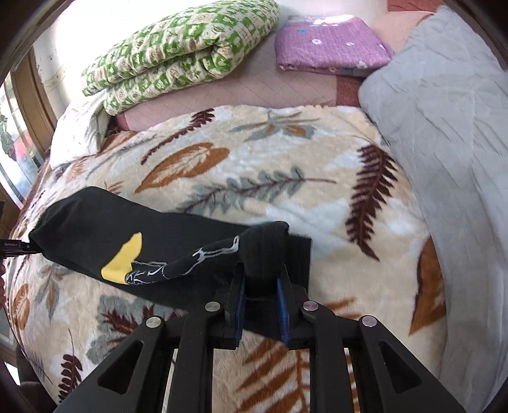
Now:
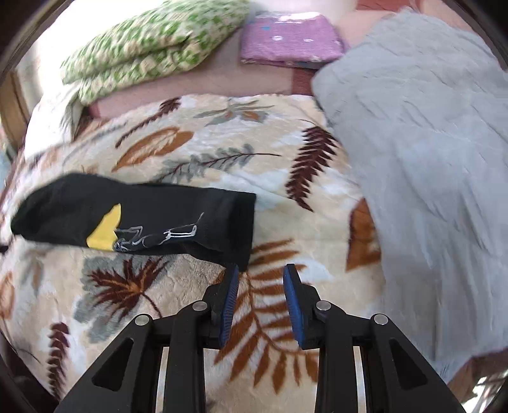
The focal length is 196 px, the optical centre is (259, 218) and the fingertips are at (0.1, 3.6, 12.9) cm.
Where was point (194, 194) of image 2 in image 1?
[230, 230]
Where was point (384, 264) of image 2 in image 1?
[450, 322]
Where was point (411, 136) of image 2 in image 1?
[492, 167]
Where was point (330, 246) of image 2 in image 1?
[396, 305]
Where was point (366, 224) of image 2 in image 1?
[433, 273]
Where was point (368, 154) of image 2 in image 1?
[441, 185]
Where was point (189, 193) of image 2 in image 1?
[223, 229]
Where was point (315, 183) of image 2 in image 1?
[379, 220]
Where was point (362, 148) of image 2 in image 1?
[434, 176]
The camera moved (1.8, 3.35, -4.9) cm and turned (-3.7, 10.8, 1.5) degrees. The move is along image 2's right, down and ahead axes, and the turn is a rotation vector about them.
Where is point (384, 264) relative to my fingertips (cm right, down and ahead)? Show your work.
Match in image 1: (450, 322)
Lens distortion: too large to triangulate
Depth ≈ 16.4 cm
Right of the camera ≈ 12.6 cm
Down from the camera ≈ 4.6 cm
Offset = (right, down, depth) - fingertips = (12.6, 4.6, 16.4) - (0.1, 3.6, 12.9) = (12.5, 1.0, 3.5) cm
Between the fingers? no
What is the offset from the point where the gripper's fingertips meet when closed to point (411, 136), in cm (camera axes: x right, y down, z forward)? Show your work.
Match in image 1: (492, 167)
Lens distortion: too large to triangulate
Depth ≈ 14.4 cm
Right of the camera ≈ 15.8 cm
Down from the camera ≈ -8.5 cm
Offset = (right, down, depth) - fingertips = (15.8, -8.5, 14.4) - (0.1, 3.6, 12.9) = (15.7, -12.1, 1.5) cm
Between the fingers? no
